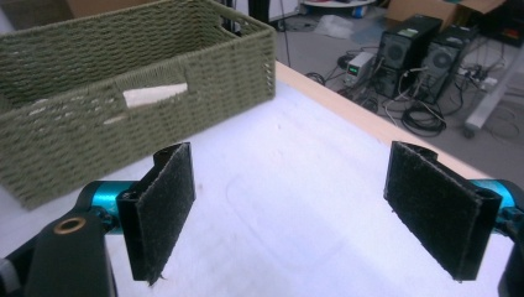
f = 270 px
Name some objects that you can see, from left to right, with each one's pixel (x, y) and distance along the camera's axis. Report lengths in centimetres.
1. green woven basket: [67, 123]; 29.5 cm
2. black cable: [313, 76]; 186.7 cm
3. white plastic bag: [334, 26]; 236.6 cm
4. black cable: [342, 62]; 196.4 cm
5. grey power supply box: [359, 68]; 157.9 cm
6. black cable: [366, 100]; 157.1 cm
7. black computer tower: [402, 48]; 140.7 cm
8. black cable: [425, 121]; 144.7 cm
9. black computer tower: [446, 51]; 136.3 cm

